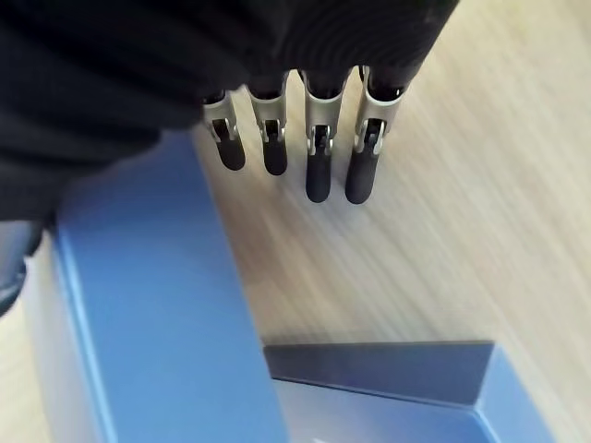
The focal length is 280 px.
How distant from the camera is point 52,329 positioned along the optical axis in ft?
0.245

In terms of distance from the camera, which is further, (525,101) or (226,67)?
(525,101)

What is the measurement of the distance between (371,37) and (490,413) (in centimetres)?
13.2

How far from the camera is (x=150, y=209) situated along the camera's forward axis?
2.85 inches

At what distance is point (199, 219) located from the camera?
0.256ft

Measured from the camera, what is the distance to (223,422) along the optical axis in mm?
69

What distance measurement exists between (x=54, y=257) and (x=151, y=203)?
0.077 ft

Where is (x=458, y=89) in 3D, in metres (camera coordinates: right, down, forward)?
(0.064, -0.053, 0.104)

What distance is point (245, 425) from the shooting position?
71 millimetres

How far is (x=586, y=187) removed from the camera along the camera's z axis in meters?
0.091

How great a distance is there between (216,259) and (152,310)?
0.020 metres

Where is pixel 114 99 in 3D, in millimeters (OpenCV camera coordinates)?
(-28, -22, 46)

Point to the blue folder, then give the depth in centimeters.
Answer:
(156,305), 6.7 centimeters

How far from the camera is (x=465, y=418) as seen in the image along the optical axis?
0.107 m

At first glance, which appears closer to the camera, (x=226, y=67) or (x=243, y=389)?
(x=226, y=67)

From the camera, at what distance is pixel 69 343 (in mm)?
61

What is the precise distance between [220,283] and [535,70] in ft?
0.397

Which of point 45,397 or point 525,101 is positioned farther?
point 45,397
